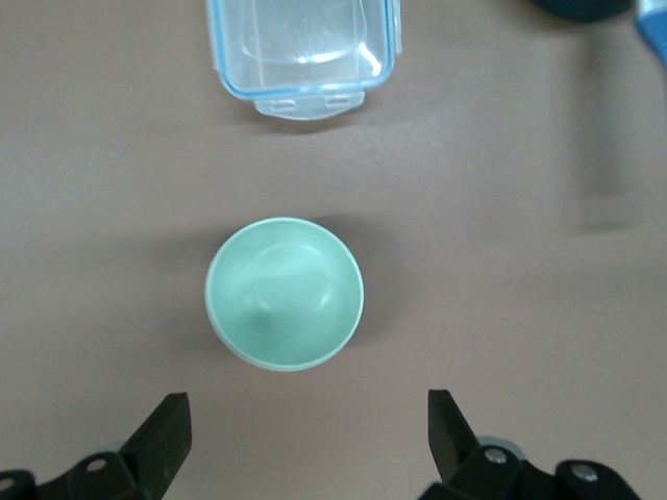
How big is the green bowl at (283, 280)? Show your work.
Physical size: about 14.1 cm
Edge pixels: (205, 294), (363, 294)
Size in the image = 363 - 205 = 158 px
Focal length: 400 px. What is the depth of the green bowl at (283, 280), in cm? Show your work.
Depth = focal length * physical size / size in the image = 400 * 14.1 / 158 = 35.7 cm
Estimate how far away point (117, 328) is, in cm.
40.2
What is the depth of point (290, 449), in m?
0.42
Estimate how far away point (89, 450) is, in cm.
42.2
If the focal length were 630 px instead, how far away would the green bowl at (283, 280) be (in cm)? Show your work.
Depth = focal length * physical size / size in the image = 630 * 14.1 / 158 = 56.2 cm
